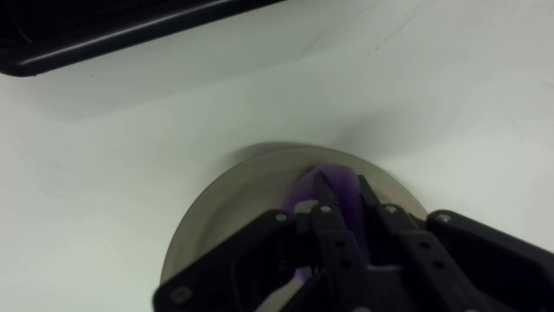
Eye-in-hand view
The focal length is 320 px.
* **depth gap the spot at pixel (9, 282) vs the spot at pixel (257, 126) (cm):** 4.4
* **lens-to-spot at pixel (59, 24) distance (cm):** 19.3
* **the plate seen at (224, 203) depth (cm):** 20.9
